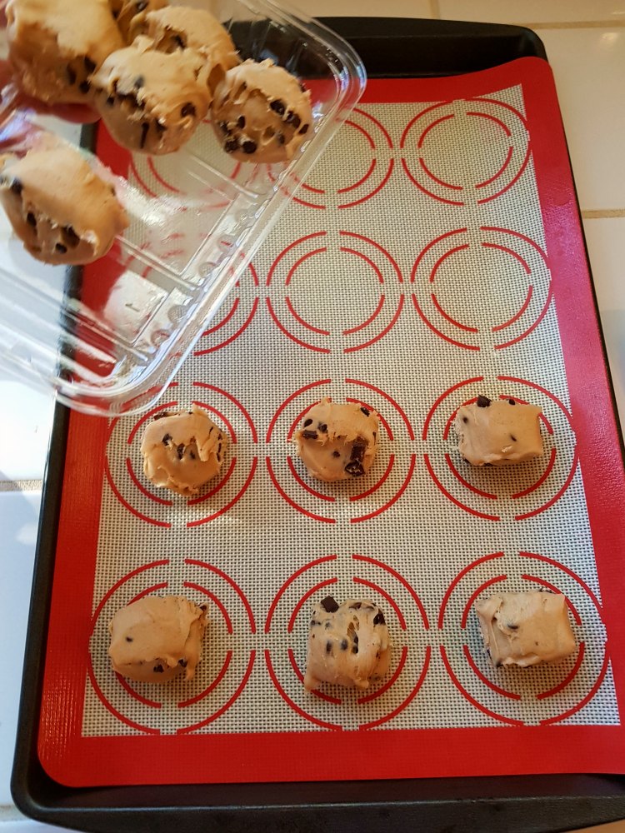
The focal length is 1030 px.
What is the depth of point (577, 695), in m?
0.449
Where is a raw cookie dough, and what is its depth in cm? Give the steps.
Position in the image: (152, 97)
Endpoints: (92, 86), (207, 107)
Apparent size = sqrt((207 - 92)^2 + (107 - 86)^2) = 117 px
Real size ≈ 4.9 cm
Distance from the camera = focal length * real size / apparent size = 1030 * 4.9 / 117 = 43.1 cm
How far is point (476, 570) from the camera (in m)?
0.470
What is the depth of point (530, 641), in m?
0.439
